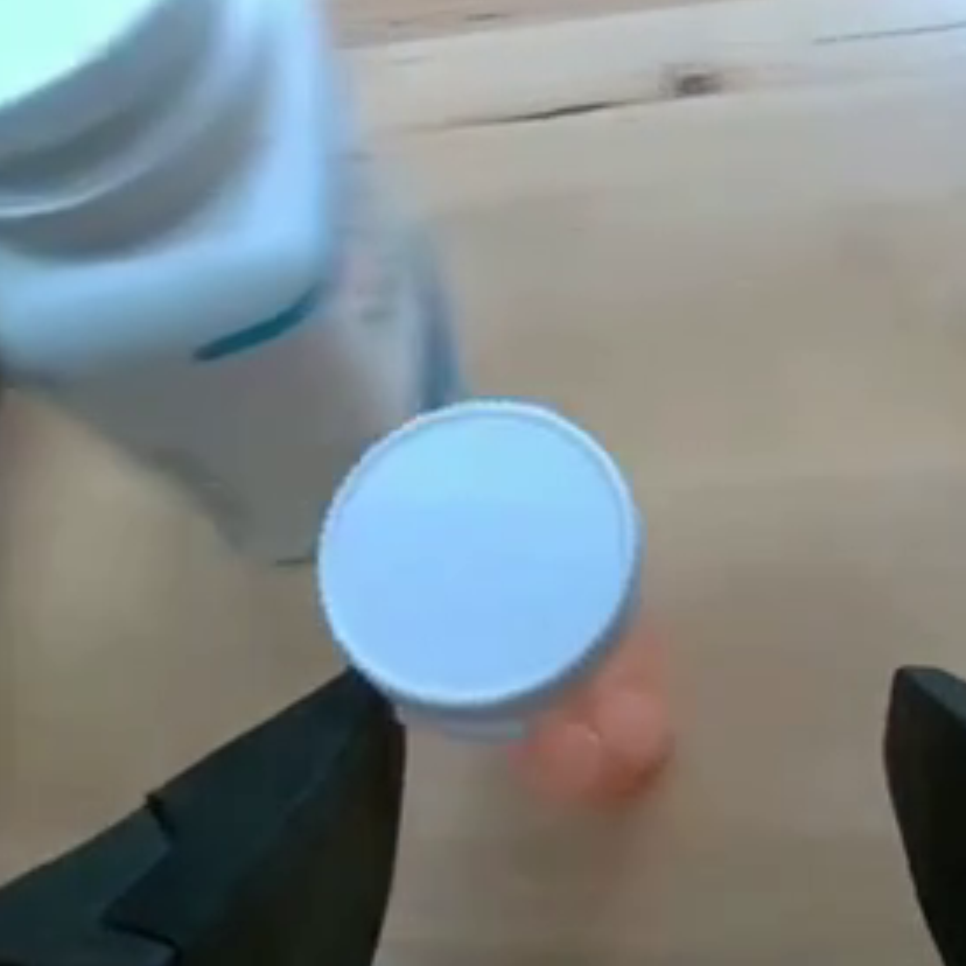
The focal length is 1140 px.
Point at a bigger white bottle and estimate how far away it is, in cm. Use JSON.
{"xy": [120, 166], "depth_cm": 9.9}
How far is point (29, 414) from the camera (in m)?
0.182
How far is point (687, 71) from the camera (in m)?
0.185
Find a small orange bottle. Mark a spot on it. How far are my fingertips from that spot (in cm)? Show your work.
Where the fingertips would meet: pixel (669, 724), depth ~ 11.0 cm
Small orange bottle: pixel (488, 582), depth ~ 8.9 cm
Forward = object depth - fingertip depth = 8.9 - 11.0 = -2.1 cm
Right of the fingertips ~ -1.6 cm
Down from the fingertips ~ -1.5 cm
Total distance = sqrt(forward**2 + right**2 + down**2) = sqrt((-2.1)**2 + (-1.6)**2 + (-1.5)**2) = 3.0 cm
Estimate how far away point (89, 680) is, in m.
0.163
